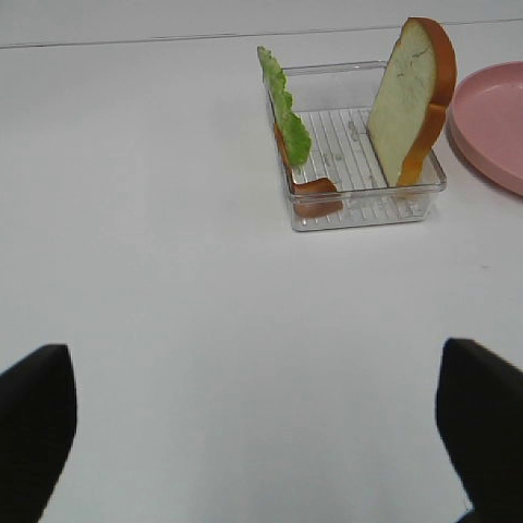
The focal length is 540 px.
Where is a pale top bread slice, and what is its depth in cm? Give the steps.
Position in the image: (417, 84)
Edges: (386, 178), (438, 24)
Span in the image = sqrt((438 - 386)^2 + (178 - 24)^2) = 163 px
Real span ≈ 13.7 cm
Distance from the camera = focal length * real span / span in the image = 540 * 13.7 / 163 = 45.4 cm
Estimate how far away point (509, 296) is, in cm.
43.1
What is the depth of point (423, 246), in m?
0.47
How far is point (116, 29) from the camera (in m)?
0.70
